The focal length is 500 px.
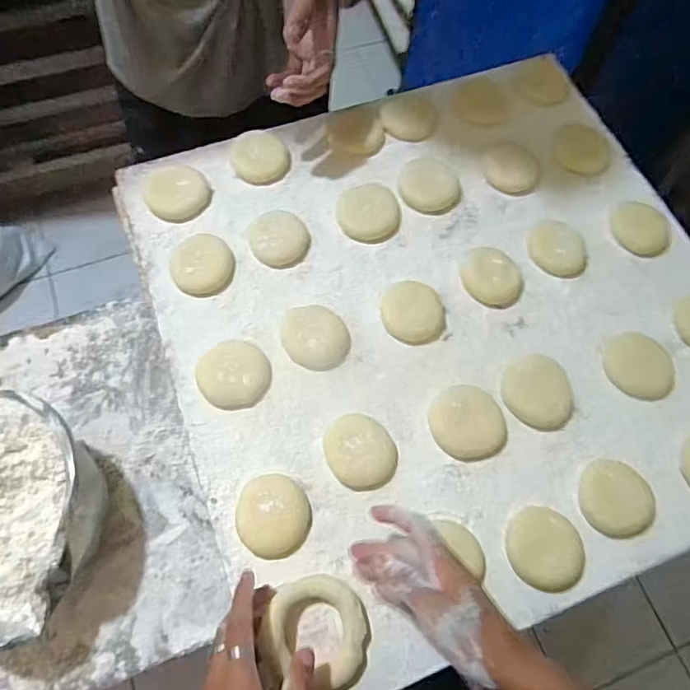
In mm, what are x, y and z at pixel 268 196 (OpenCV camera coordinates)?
(-86, -167, 565)

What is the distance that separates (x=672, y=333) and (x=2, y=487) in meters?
0.665

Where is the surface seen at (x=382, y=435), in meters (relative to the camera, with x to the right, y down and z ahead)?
(0.034, 0.082, 0.456)

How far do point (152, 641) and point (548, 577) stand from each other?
0.370 m

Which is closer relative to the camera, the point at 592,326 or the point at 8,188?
the point at 592,326

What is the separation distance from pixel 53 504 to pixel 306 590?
0.835ft

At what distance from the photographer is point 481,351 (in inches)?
19.60

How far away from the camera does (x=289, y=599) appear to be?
39.7 centimetres

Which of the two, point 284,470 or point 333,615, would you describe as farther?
point 284,470

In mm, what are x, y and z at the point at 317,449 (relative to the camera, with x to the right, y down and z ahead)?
(-25, 96, 463)

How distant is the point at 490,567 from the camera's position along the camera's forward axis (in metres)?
0.428

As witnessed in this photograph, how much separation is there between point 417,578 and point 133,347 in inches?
16.67

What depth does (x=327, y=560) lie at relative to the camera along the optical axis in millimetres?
426

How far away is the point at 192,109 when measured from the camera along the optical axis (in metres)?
0.710

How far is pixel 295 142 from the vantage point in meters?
0.589

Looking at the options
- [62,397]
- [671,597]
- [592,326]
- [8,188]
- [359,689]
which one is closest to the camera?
[359,689]

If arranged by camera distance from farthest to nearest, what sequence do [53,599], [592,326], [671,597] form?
[671,597], [592,326], [53,599]

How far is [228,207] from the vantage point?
558mm

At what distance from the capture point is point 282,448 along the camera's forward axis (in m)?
0.463

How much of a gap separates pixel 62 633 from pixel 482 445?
0.438 meters

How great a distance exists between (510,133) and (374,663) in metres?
0.559

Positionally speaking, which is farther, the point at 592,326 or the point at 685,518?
the point at 592,326

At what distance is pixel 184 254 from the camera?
1.695 feet
